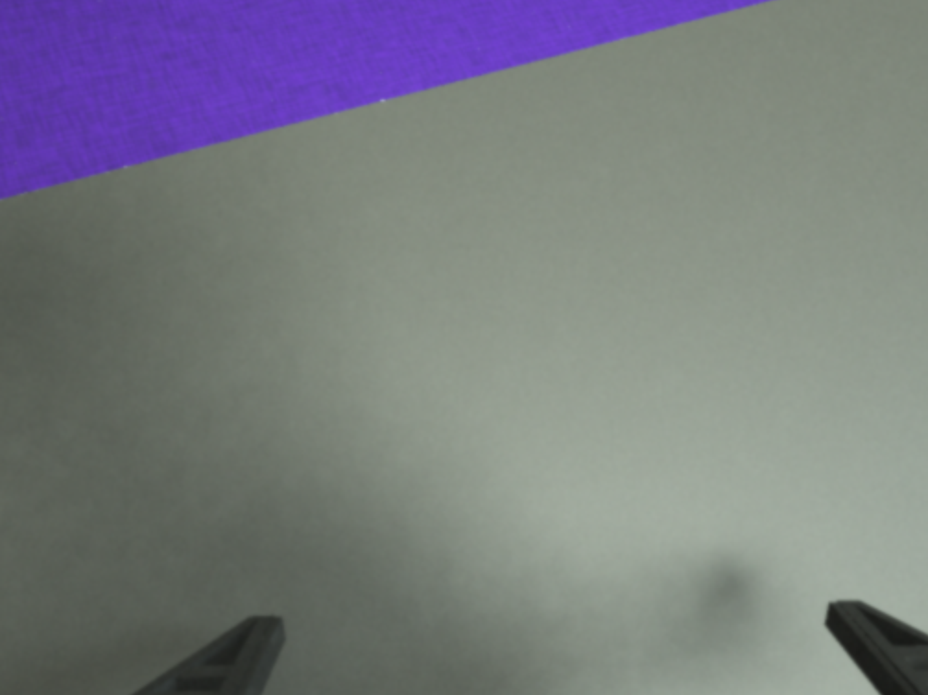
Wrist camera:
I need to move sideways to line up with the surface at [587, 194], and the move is 1.1 cm to the right.
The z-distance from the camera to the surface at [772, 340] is 11.9 cm.
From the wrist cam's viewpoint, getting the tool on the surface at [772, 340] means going up.
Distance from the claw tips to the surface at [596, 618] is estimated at 1.3 cm.
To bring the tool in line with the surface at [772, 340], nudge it right.
